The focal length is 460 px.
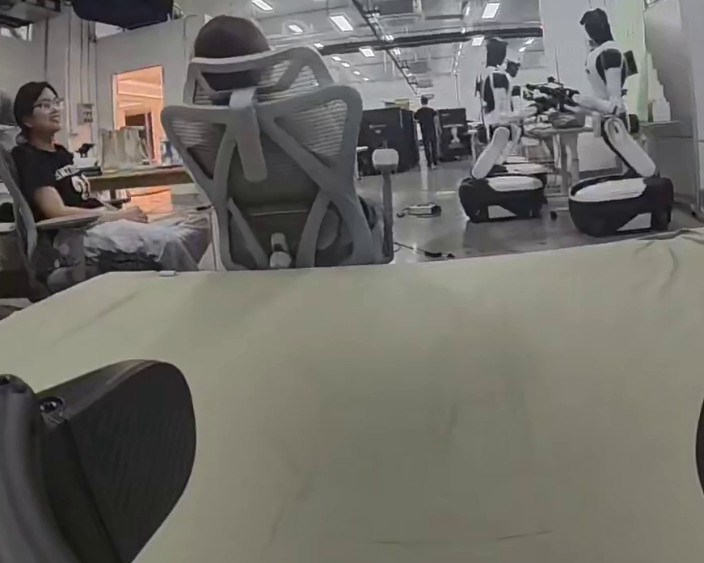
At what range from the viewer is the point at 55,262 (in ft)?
4.737

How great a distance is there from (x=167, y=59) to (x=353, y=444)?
718.6cm

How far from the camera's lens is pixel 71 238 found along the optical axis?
1.418m

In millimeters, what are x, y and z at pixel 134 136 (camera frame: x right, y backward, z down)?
(-1113, -2099, -647)

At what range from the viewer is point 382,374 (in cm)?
61.5

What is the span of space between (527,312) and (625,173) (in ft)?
8.964

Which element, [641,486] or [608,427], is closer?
[641,486]

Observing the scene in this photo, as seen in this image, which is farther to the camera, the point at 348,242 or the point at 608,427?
the point at 348,242

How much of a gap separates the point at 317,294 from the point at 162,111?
23.05 inches

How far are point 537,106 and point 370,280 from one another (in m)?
2.730

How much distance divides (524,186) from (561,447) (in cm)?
341.4

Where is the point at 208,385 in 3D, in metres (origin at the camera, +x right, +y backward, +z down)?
(-0.199, -0.626, 0.149)

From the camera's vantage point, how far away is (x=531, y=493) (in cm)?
35.8

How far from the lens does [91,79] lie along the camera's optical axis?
6433mm

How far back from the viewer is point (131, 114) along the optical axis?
6537mm

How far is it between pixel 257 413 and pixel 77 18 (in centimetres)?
806.4

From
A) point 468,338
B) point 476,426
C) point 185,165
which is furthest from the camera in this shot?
point 185,165

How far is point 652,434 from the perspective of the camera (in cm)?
37.6

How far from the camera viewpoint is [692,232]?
0.910 m

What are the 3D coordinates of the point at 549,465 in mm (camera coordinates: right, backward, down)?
(168, -385, 179)

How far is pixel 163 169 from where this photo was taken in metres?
1.964

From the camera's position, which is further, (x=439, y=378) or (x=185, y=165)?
(x=185, y=165)

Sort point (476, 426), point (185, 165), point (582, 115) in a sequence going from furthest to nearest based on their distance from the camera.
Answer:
point (582, 115)
point (185, 165)
point (476, 426)
